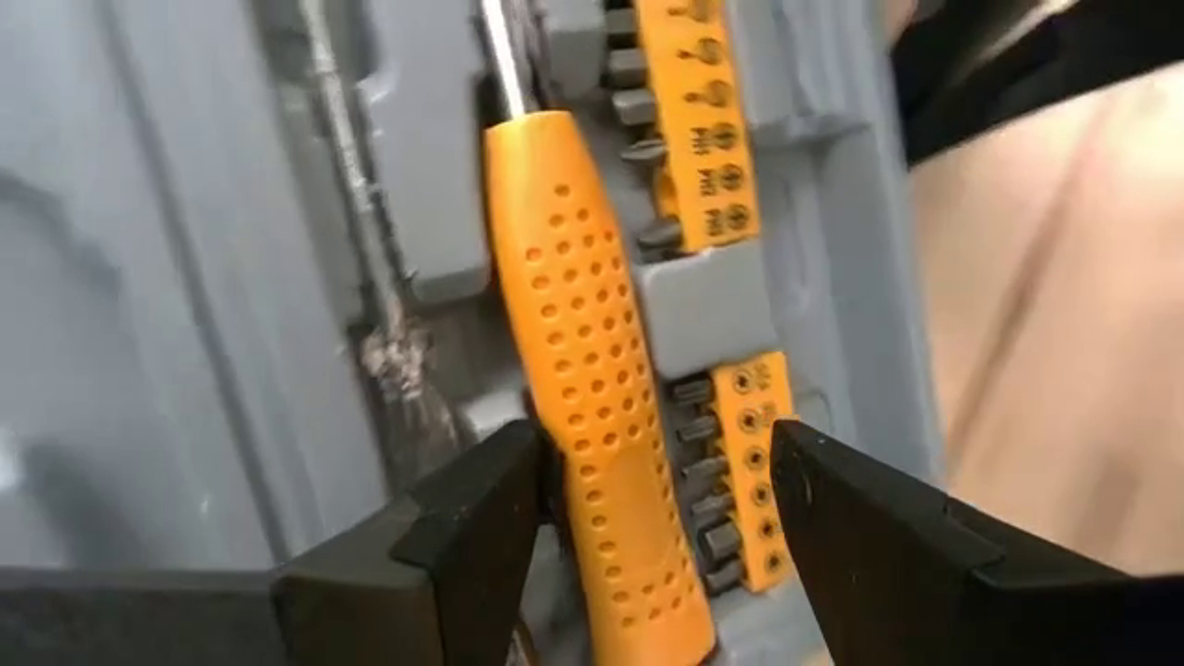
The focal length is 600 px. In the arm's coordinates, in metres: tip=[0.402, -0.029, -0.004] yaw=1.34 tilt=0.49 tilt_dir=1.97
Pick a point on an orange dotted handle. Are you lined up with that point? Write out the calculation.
Orange dotted handle: at (592, 372)
Spot straight below the gripper: (652, 443)
Gap right in the image ~ -0.016 m
Gap up in the image ~ 0.016 m
Image right, in the arm's axes = (cos(yaw), sin(yaw)) = (cos(1.34), sin(1.34)) = (0.229, 0.973)
Image up, in the arm's axes = (-sin(yaw), cos(yaw)) = (-0.973, 0.229)
Move = gap right * image right + gap up * image up = -0.016 * (0.229, 0.973) + 0.016 * (-0.973, 0.229) = (-0.019, -0.012) m
New position = tip + move = (0.402, -0.029) + (-0.019, -0.012) = (0.383, -0.041) m
Length of the move = sqrt((-0.019)**2 + (-0.012)**2) = 0.022 m
Lined up (within 0.02 m)? 0.022 >= 0.02, so no
